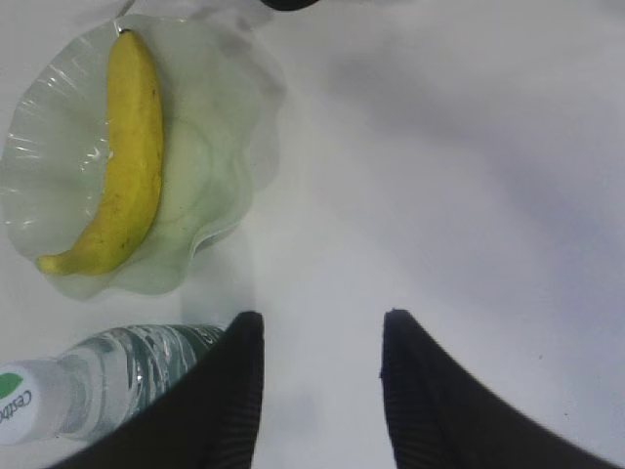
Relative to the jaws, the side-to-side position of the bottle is 10 centimeters left.
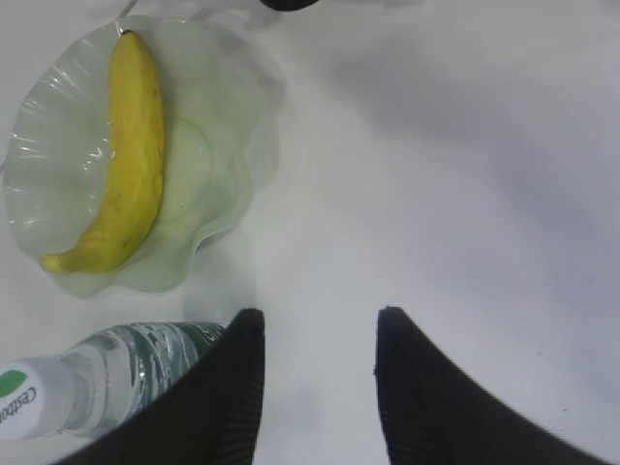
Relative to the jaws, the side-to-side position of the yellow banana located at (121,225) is 14 centimeters left.
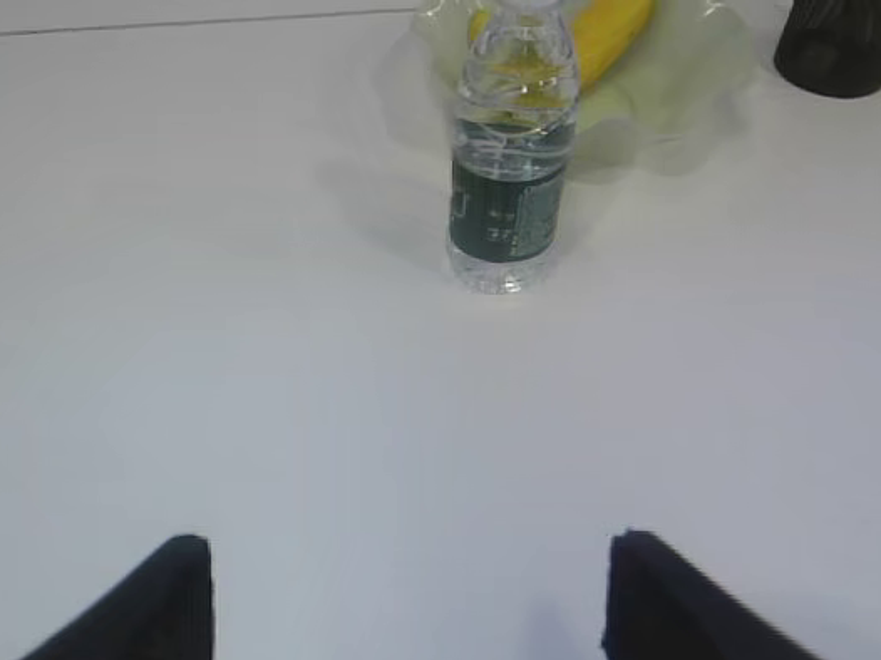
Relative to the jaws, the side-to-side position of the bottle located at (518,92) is 5 centimeters right.
